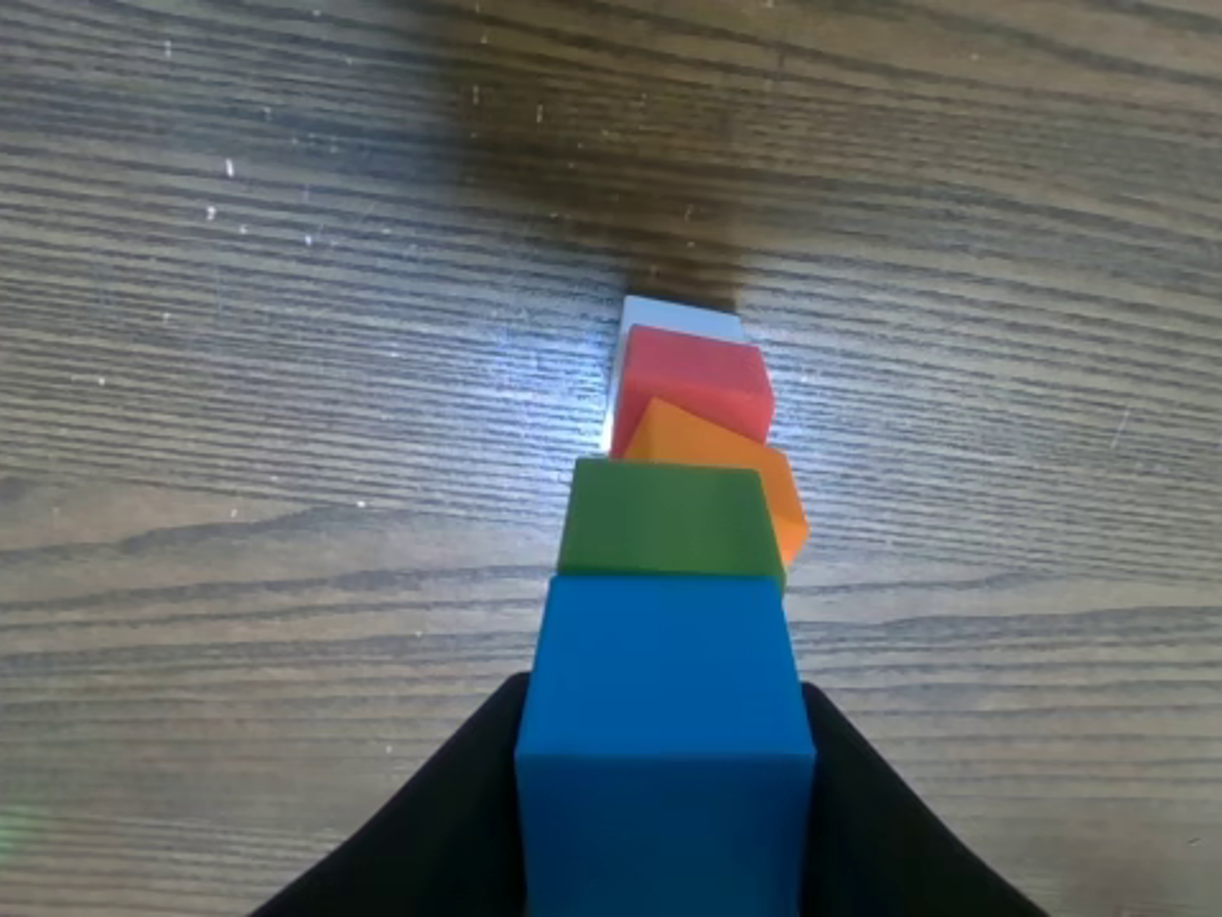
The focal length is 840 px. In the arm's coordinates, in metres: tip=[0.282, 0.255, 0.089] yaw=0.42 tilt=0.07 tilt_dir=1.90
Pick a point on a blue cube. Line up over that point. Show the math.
Blue cube: at (660, 673)
Where the gripper would land: (657, 723)
Error right in the image ~ 0.000 m
Error up in the image ~ 0.019 m
Image right, in the arm's axes = (cos(yaw), sin(yaw)) = (cos(0.42), sin(0.42)) = (0.913, 0.408)
Image up, in the arm's axes = (-sin(yaw), cos(yaw)) = (-0.408, 0.913)
Move = error right * image right + error up * image up = 0.000 * (0.913, 0.408) + 0.019 * (-0.408, 0.913) = (-0.008, 0.017) m
New position = tip + move = (0.282, 0.255) + (-0.008, 0.017) = (0.274, 0.272) m
Length of the move = sqrt((-0.008)**2 + 0.017**2) = 0.019 m
Already lined up (within 0.02 m)? 0.019 < 0.02, so yes
